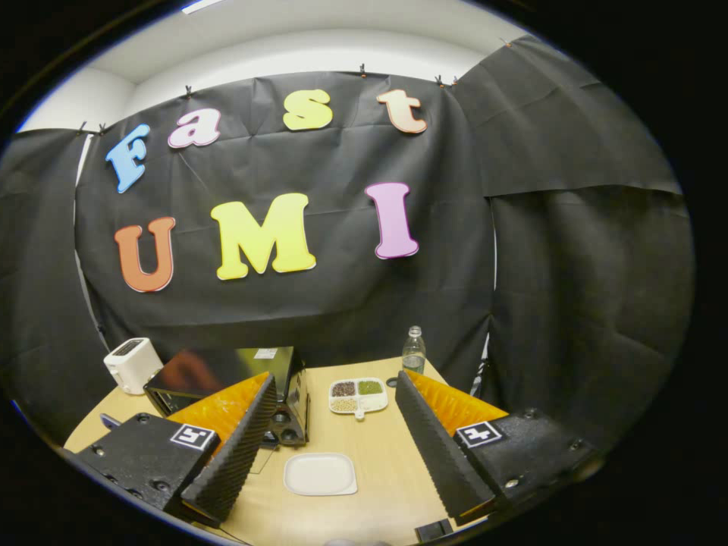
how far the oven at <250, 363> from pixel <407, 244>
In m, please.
around 0.666 m
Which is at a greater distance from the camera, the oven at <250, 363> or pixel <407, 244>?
pixel <407, 244>
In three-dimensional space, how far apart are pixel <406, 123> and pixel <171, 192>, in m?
around 0.990 m
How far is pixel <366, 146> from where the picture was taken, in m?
around 0.806 m
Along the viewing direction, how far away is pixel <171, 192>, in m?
around 0.640 m
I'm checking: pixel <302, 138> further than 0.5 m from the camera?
yes
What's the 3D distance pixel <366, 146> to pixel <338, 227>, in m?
around 0.384 m
